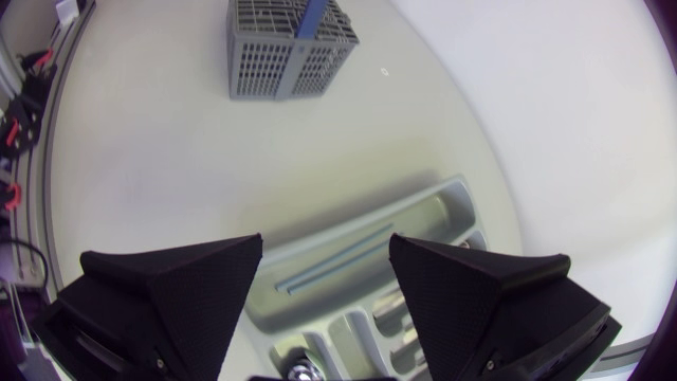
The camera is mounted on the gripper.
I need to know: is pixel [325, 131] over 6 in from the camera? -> Yep.
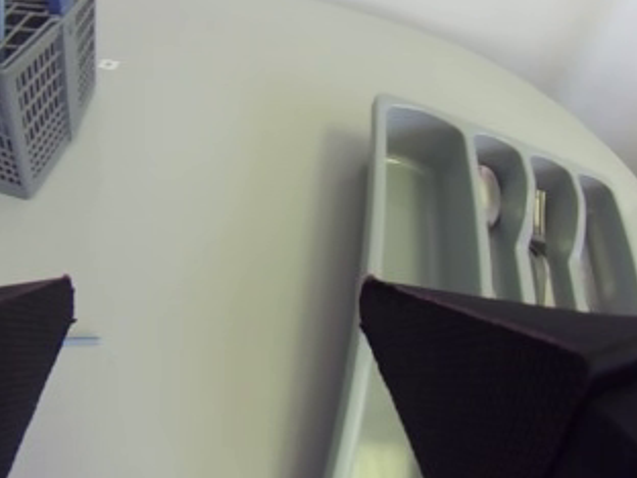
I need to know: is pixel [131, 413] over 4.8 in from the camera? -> Yep.
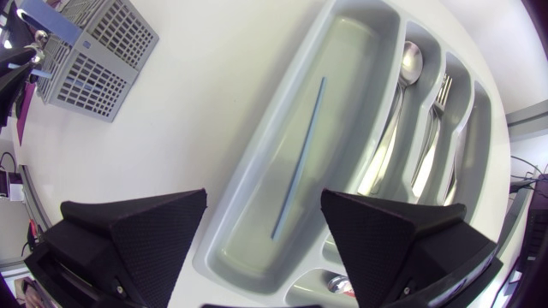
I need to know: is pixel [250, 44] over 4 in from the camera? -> Yep.
